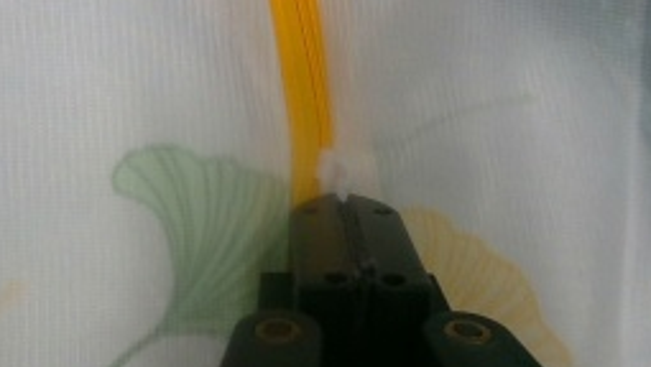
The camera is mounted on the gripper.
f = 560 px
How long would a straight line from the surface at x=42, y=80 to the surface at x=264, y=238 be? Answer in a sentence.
From the surface at x=42, y=80 to the surface at x=264, y=238 it is 0.054 metres.
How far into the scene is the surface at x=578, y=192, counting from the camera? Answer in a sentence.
From the viewpoint of this photo, the surface at x=578, y=192 is 0.139 metres away.
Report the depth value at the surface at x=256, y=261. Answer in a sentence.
The picture puts the surface at x=256, y=261 at a depth of 0.101 metres.
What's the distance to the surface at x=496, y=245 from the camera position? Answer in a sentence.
From the viewpoint of this photo, the surface at x=496, y=245 is 0.124 metres away.
